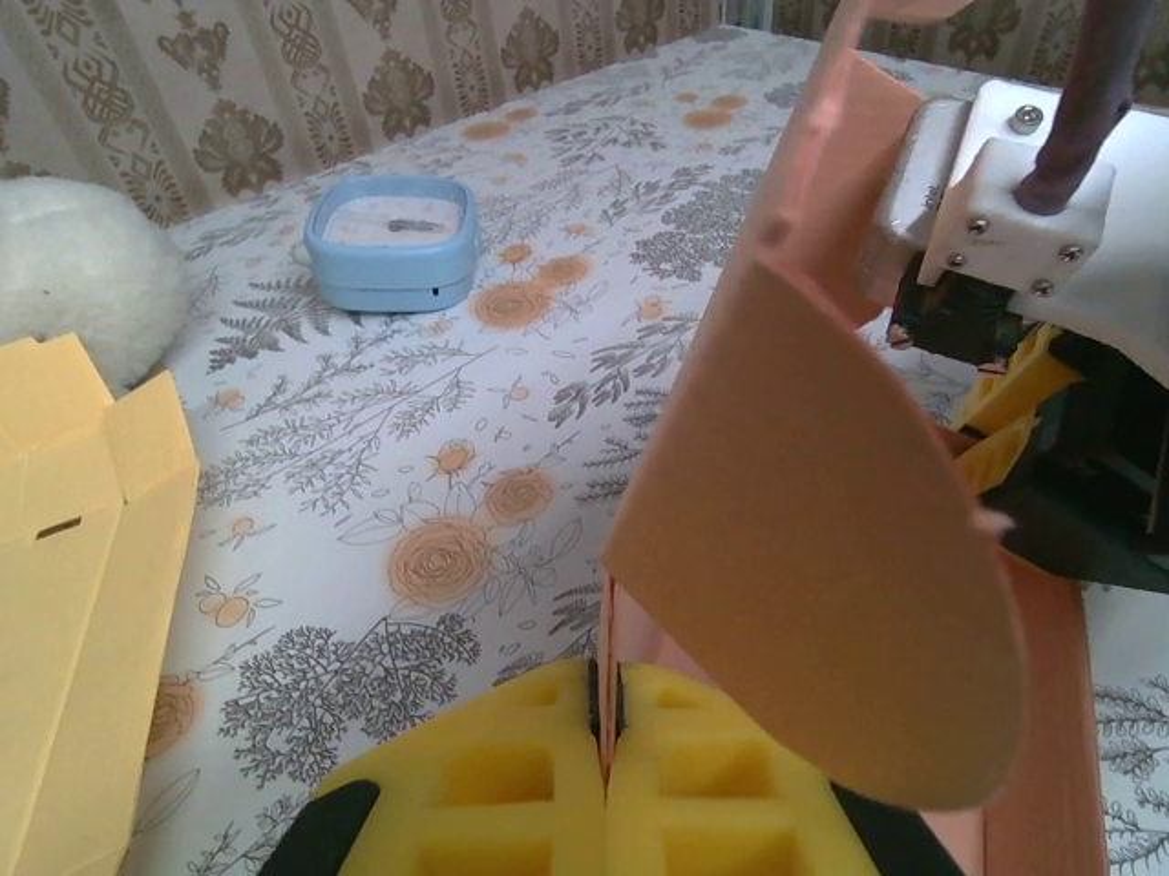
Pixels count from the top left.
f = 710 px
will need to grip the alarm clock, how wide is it Just about 3.6 inches.
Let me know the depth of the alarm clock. Roughly 15.4 inches.
